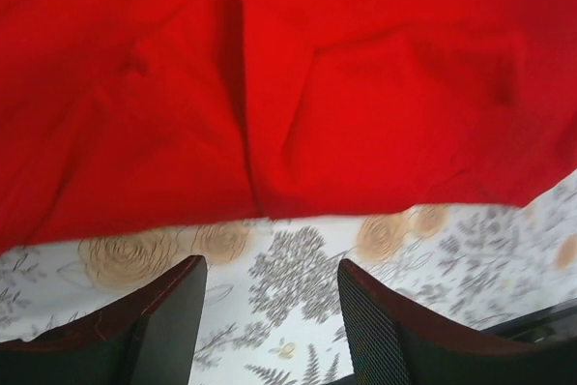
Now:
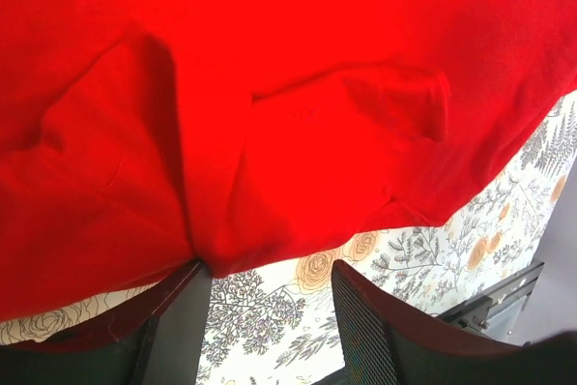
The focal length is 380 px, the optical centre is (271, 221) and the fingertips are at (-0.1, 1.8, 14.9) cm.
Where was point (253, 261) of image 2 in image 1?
[310, 208]
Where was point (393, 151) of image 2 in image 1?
[461, 116]
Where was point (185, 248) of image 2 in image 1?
[247, 182]
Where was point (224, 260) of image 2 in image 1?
[281, 202]
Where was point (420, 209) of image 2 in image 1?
[496, 186]
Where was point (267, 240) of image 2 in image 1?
[323, 188]
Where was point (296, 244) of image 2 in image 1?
[352, 197]
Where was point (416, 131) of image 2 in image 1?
[487, 95]
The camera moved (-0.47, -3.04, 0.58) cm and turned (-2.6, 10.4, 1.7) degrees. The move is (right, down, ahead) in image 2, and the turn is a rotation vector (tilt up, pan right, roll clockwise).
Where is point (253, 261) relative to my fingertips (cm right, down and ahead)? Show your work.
Match in image 1: (310, 208)
Lens distortion: small
With the camera's turn undone = (310, 208) rotated by (2.6, -10.4, -1.7) degrees = (240, 191)
Parallax in y = 191 - 261 = -70 px
Pixels from centre = 191 - 221 = -30 px
Depth = (focal length * move down - pixels from centre * move ahead) / parallax = (380 * (-3.04) - (-30) * 0.58) / (-70) = (-1155.2 - (-17.4)) / (-70) = -1137.8 / (-70) = 16.3 cm
Right of the camera = (x - centre x) * depth / focal length = (253 - 271) * 16.3 / 380 = -0.8 cm
Down from the camera = (y - centre y) * depth / focal length = (261 - 221) * 16.3 / 380 = 1.7 cm
Offset = (right, down, depth) - fingertips = (-0.8, 1.7, 16.3) - (-0.1, 1.8, 14.9) = (-0.7, -0.1, 1.4) cm
Would closing now pinch that exact spot? maybe
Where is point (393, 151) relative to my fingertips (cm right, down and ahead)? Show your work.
Match in image 1: (461, 116)
Lens distortion: small
With the camera's turn undone = (461, 116) rotated by (2.6, -10.4, -1.7) degrees = (380, 101)
Parallax in y = 101 - 151 = -50 px
Pixels from centre = 101 - 221 = -120 px
Depth = (focal length * move down - pixels from centre * move ahead) / parallax = (380 * (-3.04) - (-120) * 0.58) / (-50) = (-1155.2 - (-69.6)) / (-50) = -1085.6 / (-50) = 21.7 cm
Right of the camera = (x - centre x) * depth / focal length = (393 - 271) * 21.7 / 380 = 7.0 cm
Down from the camera = (y - centre y) * depth / focal length = (151 - 221) * 21.7 / 380 = -4.0 cm
Offset = (right, down, depth) - fingertips = (7.0, -4.0, 21.7) - (-0.1, 1.8, 14.9) = (7.1, -5.8, 6.8) cm
Would closing now pinch that exact spot? no
